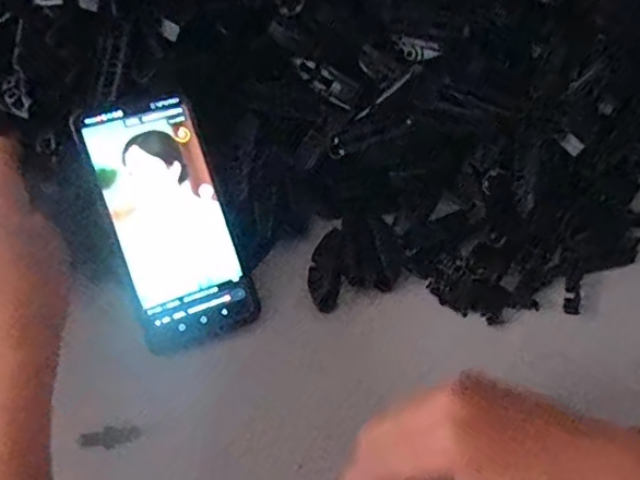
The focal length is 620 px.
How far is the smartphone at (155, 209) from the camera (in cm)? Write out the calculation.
Opposite edges: (128, 100), (211, 339)
True size parallel to the image plane ≈ 17.4 cm
Size in the image = √((211 - 128)² + (339 - 100)²) = 253 px
Depth = focal length · true size / size in the image = 620 · 17.4 / 253 = 42.6 cm
